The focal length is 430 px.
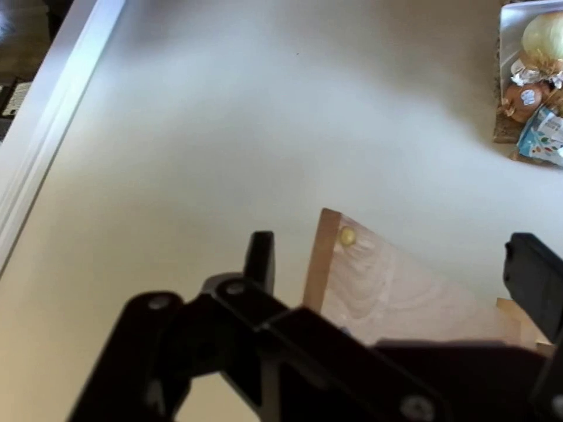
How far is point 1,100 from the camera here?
2885mm

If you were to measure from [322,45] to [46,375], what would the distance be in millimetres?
1079

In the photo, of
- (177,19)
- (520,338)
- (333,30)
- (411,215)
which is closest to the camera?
(520,338)

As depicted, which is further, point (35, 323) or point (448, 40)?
point (35, 323)

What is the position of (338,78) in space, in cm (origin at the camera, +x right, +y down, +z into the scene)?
(14.3, -33.0, 106.6)

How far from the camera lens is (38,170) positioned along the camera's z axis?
135.1 centimetres

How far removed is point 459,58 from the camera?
3.117ft

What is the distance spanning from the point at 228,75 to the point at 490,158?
73.4cm

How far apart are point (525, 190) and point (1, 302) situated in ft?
4.424

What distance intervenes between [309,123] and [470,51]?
1.315ft

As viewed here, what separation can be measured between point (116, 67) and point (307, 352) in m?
1.521

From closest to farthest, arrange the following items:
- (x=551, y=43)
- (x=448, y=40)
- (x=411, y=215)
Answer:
(x=551, y=43) → (x=411, y=215) → (x=448, y=40)

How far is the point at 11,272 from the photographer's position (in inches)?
50.03

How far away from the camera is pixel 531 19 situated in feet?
2.107

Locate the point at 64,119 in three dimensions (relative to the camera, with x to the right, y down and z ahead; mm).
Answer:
(-674, -287, 1399)

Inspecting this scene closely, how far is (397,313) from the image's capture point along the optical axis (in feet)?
0.846

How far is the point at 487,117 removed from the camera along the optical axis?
877 mm

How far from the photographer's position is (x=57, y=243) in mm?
1242

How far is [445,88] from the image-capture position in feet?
3.083

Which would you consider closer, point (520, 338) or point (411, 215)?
point (520, 338)

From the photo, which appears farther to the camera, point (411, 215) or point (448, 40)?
point (448, 40)

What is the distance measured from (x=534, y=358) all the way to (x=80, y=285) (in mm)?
1220

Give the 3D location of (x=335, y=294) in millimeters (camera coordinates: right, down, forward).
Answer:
(28, 43, 218)
